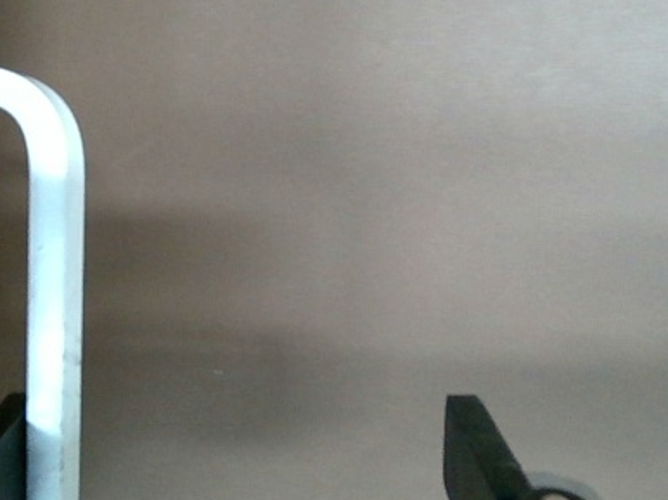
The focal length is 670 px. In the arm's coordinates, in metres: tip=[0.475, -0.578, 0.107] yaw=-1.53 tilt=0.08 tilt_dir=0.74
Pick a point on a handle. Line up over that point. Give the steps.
Handle: pixel (52, 282)
Going straight down, the gripper lands at: (281, 330)
Offset right in the picture ≈ -0.032 m
Offset up in the picture ≈ 0.045 m
Picture right, in the arm's axes = (cos(yaw), sin(yaw)) = (cos(-1.53), sin(-1.53)) = (0.041, -0.999)
Picture up, in the arm's axes = (-sin(yaw), cos(yaw)) = (0.999, 0.041)
Move = offset right × picture right + offset up × picture up = -0.032 × (0.041, -0.999) + 0.045 × (0.999, 0.041) = (0.044, 0.034) m
Goal = tip + move = (0.475, -0.578) + (0.044, 0.034) = (0.519, -0.544) m
Length of the move = √(0.044² + 0.034²) = 0.056 m
Lined up to begin with (within 0.02 m)? 0.056 ≥ 0.02, so no
